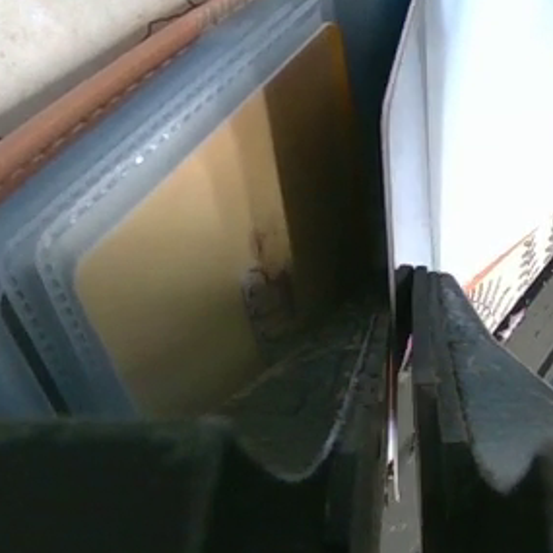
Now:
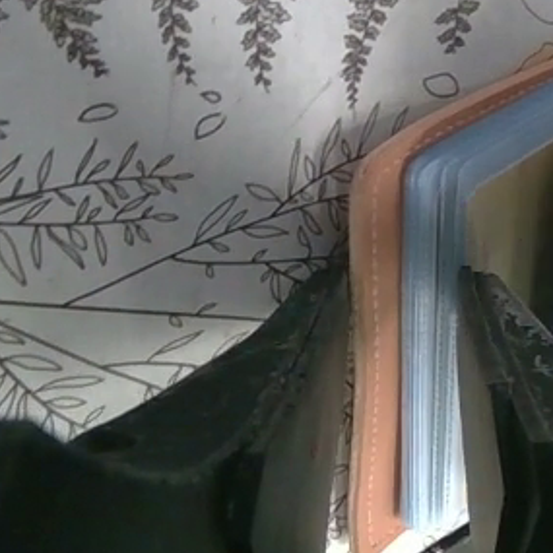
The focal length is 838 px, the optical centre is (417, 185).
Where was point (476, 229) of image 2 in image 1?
[96, 364]
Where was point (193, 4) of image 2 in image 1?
out of view
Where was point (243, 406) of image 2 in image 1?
on the gripper
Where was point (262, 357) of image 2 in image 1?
on the gripper
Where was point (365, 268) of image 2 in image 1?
out of view
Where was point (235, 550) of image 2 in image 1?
on the gripper
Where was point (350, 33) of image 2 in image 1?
out of view
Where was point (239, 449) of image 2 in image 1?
on the gripper
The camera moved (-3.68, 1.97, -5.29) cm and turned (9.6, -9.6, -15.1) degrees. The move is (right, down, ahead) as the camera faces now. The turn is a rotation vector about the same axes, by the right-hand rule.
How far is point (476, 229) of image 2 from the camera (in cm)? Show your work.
Match in image 1: (96, 364)
Lens distortion: small
With the camera's turn undone = (96, 364) rotated by (-9.6, 9.6, 15.1) degrees = (185, 430)
Disparity in x = 185 − 476 = -291 px
Pixels from centre = 185 − 417 = -232 px
Depth = (focal length × move right − pixels from centre × move ahead) / disparity = (838 × (-3.68) − (-232) × (-5.29)) / (-291) = (-3083.84 − 1227.28) / (-291) = -4311.12 / (-291) = 14.8 cm
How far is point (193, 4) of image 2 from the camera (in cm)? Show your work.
Match in image 1: out of view, so can't triangulate
Depth ≈ 11.2 cm
